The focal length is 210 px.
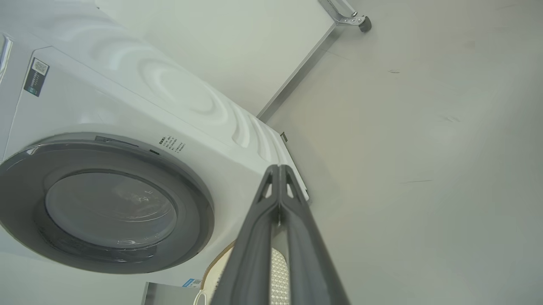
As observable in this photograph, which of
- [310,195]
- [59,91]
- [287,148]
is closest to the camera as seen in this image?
[59,91]

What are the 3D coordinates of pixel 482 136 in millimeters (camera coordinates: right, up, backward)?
(431, 67, -414)

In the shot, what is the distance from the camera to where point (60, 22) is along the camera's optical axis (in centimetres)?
40.4

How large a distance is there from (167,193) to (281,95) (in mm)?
949

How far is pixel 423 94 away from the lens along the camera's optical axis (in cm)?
55.9

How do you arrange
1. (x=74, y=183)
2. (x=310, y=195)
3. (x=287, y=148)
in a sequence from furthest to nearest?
(x=287, y=148) → (x=310, y=195) → (x=74, y=183)

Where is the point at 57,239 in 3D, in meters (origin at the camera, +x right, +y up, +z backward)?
(-0.576, -0.190, -0.542)

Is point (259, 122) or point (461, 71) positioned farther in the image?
point (259, 122)

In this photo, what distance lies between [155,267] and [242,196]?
363 millimetres

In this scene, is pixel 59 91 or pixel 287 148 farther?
pixel 287 148

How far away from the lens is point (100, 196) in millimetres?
549

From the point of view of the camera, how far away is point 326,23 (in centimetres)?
96.9

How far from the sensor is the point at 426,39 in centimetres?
63.1

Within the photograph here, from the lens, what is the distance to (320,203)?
0.656 meters

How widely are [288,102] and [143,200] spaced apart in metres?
0.848

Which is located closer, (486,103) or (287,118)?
(486,103)

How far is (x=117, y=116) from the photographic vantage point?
1.314 feet

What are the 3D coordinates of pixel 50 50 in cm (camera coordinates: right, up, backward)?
(-37.8, 20.3, -33.7)

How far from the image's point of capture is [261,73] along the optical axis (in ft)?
3.381

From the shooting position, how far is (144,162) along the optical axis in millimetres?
435

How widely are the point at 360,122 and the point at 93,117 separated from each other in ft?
2.293

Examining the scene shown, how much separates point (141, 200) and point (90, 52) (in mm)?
370

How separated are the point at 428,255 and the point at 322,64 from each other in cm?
97.0
